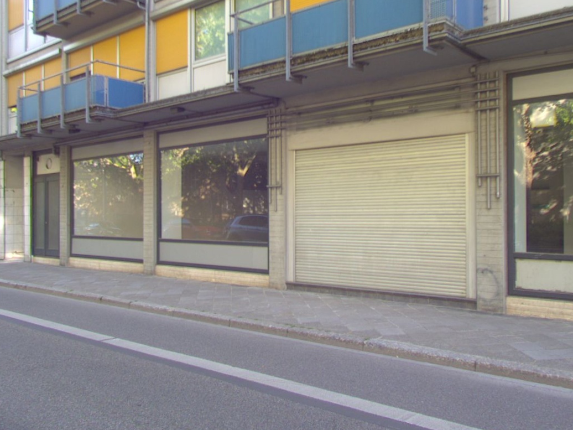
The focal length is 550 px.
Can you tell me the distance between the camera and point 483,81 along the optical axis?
8.07m

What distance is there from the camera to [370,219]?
9426 mm

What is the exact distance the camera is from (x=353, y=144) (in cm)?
965

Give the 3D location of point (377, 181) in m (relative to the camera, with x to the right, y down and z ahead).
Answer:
(1.51, -0.54, 9.31)

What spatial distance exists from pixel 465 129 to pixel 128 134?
8.42 metres

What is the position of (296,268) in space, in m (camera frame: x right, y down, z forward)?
(0.18, 0.97, 10.39)

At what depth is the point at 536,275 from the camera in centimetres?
779

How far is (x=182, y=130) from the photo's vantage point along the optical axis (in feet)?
40.6

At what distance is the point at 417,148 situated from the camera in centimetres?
888

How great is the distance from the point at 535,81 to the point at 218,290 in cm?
649

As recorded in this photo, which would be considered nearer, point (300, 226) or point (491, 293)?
point (491, 293)

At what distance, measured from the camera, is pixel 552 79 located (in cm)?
763

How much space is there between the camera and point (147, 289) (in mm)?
11092

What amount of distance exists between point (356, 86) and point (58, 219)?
10518mm

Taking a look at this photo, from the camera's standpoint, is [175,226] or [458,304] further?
[175,226]

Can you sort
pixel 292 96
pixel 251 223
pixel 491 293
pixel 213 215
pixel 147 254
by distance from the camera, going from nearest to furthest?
pixel 491 293 < pixel 292 96 < pixel 147 254 < pixel 213 215 < pixel 251 223

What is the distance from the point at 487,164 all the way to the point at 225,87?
476 centimetres

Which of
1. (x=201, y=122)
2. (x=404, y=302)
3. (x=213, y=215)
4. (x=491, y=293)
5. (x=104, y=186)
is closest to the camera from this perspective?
(x=491, y=293)

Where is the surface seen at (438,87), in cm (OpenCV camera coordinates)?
(230, -188, 849)

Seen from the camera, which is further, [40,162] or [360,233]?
[40,162]

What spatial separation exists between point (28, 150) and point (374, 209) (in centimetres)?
1226

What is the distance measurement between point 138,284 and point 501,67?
805 cm

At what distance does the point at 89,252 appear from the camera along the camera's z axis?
1484 centimetres
